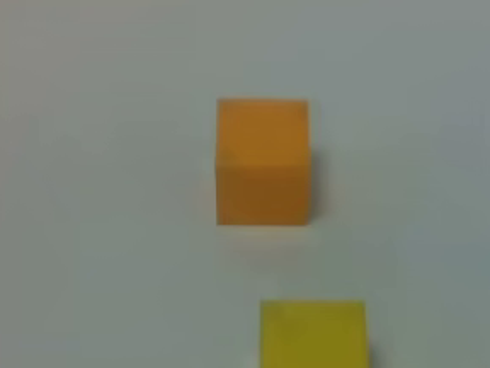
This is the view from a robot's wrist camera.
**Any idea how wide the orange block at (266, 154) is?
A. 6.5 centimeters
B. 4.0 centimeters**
B

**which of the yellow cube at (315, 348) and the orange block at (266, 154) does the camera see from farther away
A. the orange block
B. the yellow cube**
A

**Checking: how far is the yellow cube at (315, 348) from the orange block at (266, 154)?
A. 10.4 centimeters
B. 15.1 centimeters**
A

